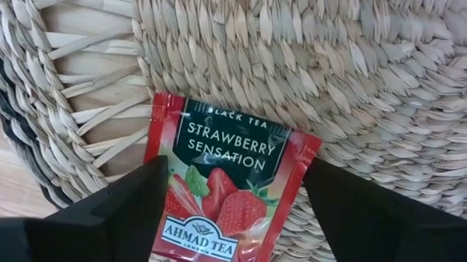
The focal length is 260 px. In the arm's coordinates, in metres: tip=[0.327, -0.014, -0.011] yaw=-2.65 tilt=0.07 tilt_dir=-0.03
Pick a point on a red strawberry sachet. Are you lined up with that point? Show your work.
Red strawberry sachet: pixel (223, 186)
Spot straight below the gripper: (237, 163)
Error right in the image: about -0.005 m
Error up in the image: about 0.001 m
Image right, in the arm's axes = (cos(yaw), sin(yaw)) = (cos(-2.65), sin(-2.65)) = (-0.882, -0.472)
Image up, in the arm's axes = (-sin(yaw), cos(yaw)) = (0.472, -0.882)
Move = error right * image right + error up * image up = -0.005 * (-0.882, -0.472) + 0.001 * (0.472, -0.882) = (0.005, 0.001) m
Goal = tip + move = (0.327, -0.014) + (0.005, 0.001) = (0.332, -0.013) m
Length of the move = sqrt(0.005^2 + 0.001^2) = 0.005 m
Lined up (within 0.02 m)? 0.005 < 0.02, so yes
